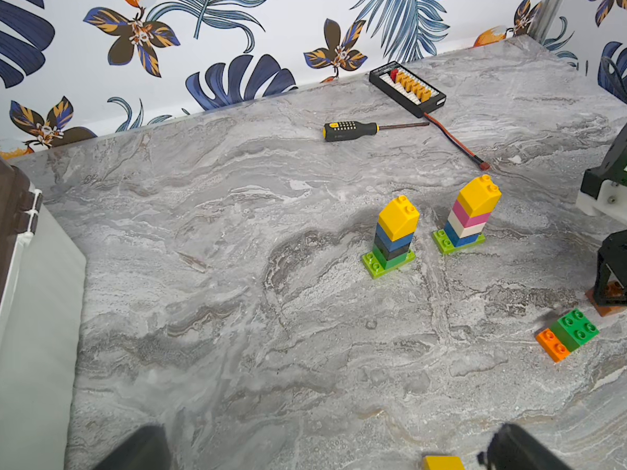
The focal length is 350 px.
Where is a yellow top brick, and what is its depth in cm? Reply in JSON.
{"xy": [399, 218], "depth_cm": 39.0}
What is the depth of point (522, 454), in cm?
8.7
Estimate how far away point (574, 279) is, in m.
0.45
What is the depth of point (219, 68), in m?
0.63
